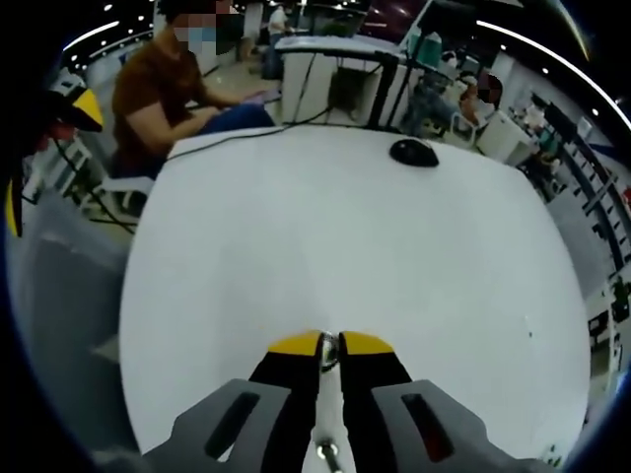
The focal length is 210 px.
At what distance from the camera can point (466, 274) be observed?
0.242 metres

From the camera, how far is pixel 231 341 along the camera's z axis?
16.9 centimetres

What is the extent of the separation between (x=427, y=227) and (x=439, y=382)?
0.687ft

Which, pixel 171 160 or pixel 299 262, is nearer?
pixel 299 262

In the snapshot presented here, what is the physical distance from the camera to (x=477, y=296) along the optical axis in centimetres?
22.6

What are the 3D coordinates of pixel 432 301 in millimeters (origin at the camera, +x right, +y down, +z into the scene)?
(129, 71, 216)

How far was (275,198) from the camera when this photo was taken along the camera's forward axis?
0.265 meters

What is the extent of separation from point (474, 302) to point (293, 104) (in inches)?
84.73

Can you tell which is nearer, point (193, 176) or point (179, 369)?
point (179, 369)

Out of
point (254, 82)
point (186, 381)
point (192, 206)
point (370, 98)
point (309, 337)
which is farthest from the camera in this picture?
point (254, 82)

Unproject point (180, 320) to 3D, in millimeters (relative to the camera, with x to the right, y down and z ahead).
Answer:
(-146, 82, 168)

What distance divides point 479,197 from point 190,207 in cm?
52.5

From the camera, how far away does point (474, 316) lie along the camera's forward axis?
0.209m

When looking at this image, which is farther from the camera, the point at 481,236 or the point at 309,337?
the point at 481,236

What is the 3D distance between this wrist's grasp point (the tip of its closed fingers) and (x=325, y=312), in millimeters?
73

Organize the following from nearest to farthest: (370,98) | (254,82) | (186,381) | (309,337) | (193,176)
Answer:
(309,337) → (186,381) → (193,176) → (370,98) → (254,82)

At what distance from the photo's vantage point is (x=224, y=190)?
26.2cm

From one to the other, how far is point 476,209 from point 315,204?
31.1 centimetres

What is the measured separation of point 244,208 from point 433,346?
279 millimetres

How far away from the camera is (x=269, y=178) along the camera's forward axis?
0.283 meters

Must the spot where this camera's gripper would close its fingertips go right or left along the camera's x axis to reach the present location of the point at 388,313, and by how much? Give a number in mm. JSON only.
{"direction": "right", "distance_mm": 66}

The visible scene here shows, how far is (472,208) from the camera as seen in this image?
12.64 inches

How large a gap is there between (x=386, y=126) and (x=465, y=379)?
183.8 cm

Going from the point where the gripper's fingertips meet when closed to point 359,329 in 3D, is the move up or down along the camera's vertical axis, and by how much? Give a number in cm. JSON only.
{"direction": "down", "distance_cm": 2.6}

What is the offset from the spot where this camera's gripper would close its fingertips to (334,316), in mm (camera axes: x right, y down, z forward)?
(8, 13, 71)

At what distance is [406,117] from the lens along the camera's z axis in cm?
168.4

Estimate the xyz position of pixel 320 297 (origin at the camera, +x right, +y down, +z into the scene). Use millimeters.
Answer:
(-2, 56, 205)
